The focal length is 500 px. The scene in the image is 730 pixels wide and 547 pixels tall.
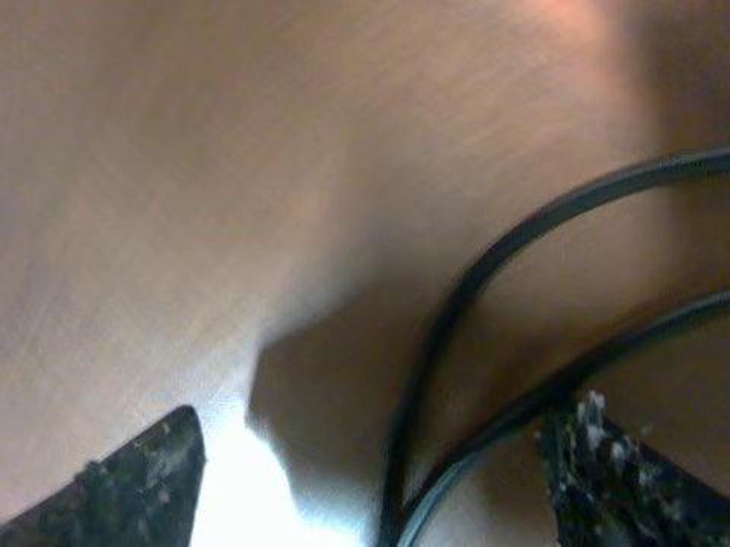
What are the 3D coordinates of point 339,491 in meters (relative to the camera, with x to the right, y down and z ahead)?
(-0.005, 0.047, 0.107)

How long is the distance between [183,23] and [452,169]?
0.073 m

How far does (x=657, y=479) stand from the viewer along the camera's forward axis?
0.209 ft

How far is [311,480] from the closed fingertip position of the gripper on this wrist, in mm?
20

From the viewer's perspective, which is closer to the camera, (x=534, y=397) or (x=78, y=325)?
(x=534, y=397)

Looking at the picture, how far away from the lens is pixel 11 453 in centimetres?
12.4

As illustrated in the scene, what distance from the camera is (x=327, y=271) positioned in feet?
0.354

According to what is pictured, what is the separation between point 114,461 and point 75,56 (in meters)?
0.103

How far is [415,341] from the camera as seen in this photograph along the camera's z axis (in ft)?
0.341

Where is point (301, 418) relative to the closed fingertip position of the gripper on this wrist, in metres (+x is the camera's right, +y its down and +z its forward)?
(-0.013, -0.002, 0.014)

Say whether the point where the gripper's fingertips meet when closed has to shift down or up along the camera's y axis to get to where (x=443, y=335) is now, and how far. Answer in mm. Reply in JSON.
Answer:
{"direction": "up", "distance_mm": 22}

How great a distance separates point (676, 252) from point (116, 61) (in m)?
0.132

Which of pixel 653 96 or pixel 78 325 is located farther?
pixel 78 325

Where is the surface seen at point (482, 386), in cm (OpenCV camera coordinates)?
(2.4, 2.3, 10.1)

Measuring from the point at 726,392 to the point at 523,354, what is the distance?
0.121 ft

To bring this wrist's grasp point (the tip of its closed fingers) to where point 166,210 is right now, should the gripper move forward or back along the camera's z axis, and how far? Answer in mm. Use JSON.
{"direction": "forward", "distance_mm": 21}

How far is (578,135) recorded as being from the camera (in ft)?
0.321

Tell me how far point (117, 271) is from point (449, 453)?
8.8cm

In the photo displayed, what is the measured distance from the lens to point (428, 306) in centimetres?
10.3

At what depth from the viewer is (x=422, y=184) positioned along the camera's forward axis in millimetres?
104

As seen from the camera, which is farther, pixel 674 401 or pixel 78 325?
pixel 78 325

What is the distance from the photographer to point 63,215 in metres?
0.122

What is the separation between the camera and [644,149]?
0.313ft

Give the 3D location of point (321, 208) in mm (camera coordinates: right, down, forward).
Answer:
(-9, -14, 108)

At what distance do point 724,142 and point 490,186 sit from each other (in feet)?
0.143
